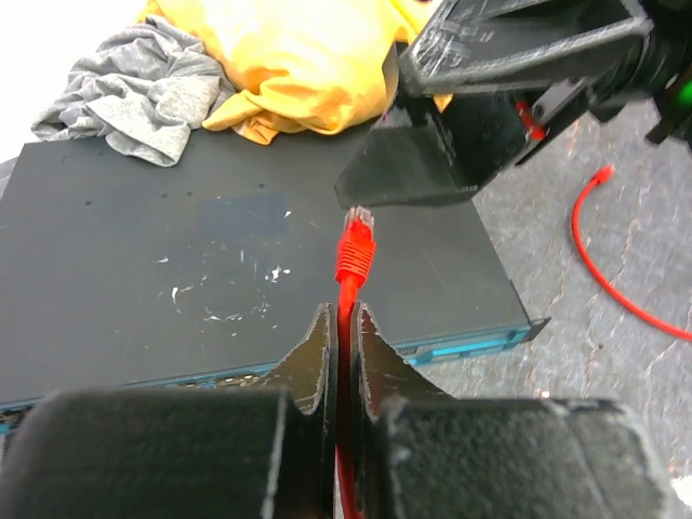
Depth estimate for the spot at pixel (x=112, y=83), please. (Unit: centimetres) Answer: 44 cm.
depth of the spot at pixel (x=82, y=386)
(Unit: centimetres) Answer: 29 cm.
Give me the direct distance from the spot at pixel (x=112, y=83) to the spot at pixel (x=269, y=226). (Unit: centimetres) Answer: 24 cm.
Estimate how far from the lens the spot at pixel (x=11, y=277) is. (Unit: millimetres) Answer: 341 mm.
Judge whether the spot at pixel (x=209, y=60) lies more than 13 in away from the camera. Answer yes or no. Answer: Yes.
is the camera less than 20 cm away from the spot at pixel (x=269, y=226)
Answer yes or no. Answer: No.
